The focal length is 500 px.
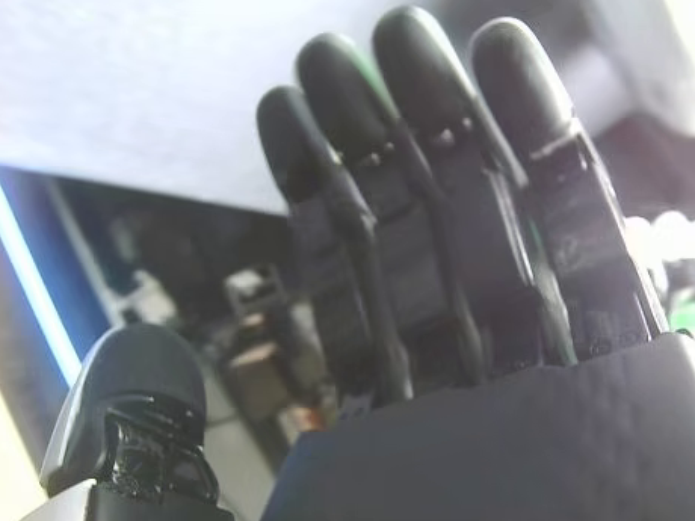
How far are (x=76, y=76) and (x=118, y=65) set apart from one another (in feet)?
0.069

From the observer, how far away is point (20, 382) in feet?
1.634

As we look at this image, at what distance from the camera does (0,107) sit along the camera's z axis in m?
0.279

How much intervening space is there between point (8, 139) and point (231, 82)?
127 millimetres

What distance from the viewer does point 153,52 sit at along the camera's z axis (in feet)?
0.968

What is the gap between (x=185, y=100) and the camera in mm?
338

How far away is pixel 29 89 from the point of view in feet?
0.913

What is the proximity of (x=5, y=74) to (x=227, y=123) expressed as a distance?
135 millimetres

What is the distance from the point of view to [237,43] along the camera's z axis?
1.040 feet

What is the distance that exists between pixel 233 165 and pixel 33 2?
190 millimetres

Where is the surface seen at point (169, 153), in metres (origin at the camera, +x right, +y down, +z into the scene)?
(-0.121, -0.073, 0.374)

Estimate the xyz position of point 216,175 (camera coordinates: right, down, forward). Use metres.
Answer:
(-0.102, -0.066, 0.425)

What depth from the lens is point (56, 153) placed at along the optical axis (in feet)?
1.062

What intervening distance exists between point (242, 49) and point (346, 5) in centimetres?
7.1

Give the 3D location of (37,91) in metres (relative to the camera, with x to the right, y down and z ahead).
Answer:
(-0.154, -0.084, 0.281)

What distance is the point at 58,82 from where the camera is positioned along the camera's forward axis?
0.929ft

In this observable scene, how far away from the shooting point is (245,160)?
0.426 m
